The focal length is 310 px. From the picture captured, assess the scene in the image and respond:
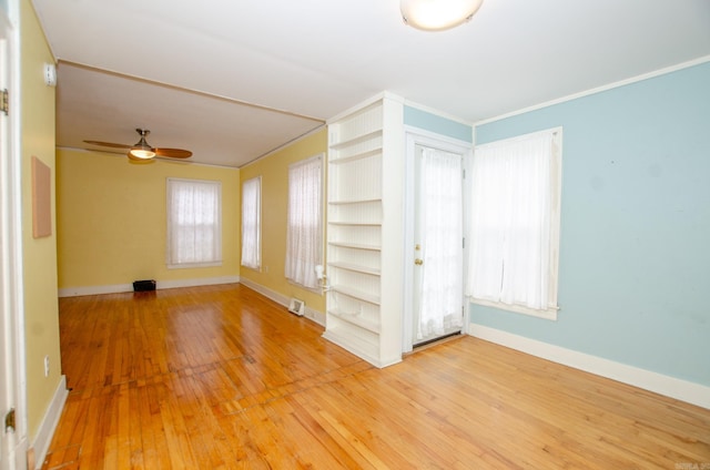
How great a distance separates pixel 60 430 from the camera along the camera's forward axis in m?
2.02

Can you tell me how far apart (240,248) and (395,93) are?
219 inches

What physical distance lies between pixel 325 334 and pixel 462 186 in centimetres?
249

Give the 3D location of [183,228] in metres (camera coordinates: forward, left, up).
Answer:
(6.70, 3.70, 0.13)

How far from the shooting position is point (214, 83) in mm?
2939

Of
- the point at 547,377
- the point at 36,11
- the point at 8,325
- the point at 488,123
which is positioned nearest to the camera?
the point at 8,325

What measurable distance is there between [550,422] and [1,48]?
152 inches

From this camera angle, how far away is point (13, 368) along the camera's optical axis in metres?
1.56

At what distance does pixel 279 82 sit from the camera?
2902 mm

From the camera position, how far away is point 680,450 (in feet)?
6.29

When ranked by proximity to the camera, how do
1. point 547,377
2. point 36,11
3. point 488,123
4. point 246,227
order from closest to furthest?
point 36,11 → point 547,377 → point 488,123 → point 246,227

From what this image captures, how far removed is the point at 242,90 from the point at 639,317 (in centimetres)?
418

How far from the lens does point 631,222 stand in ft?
8.87

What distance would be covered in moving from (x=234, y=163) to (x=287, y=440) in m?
6.18

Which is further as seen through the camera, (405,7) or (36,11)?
(36,11)

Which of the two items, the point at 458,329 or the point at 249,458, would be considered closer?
the point at 249,458

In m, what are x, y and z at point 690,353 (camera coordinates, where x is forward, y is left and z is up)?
(2.42, -2.62, -0.92)

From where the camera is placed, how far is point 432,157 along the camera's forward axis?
3.53 m

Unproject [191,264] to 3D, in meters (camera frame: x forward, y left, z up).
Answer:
(6.81, 3.59, -0.65)

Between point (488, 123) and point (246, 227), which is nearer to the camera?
point (488, 123)

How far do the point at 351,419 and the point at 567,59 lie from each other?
3.16 meters

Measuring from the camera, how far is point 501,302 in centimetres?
357

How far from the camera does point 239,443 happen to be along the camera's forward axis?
6.36ft
